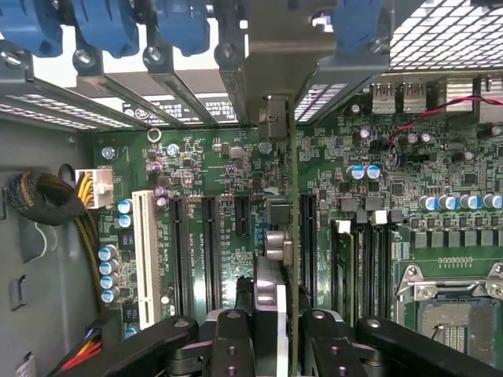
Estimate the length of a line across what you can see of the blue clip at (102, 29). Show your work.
Physical span ≈ 1.4 cm
Edge pixels: (79, 29), (137, 29)
Apparent span = 137 - 79 = 58 px
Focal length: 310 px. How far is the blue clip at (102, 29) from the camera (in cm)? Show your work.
Distance = focal length * physical span / apparent span = 310 * 1.4 / 58 = 7.5 cm
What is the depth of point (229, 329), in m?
0.095
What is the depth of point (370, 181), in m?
0.195
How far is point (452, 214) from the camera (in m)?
0.195
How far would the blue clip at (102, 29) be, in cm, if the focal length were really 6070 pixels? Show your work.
Distance = focal length * physical span / apparent span = 6070 * 1.4 / 58 = 146.5 cm
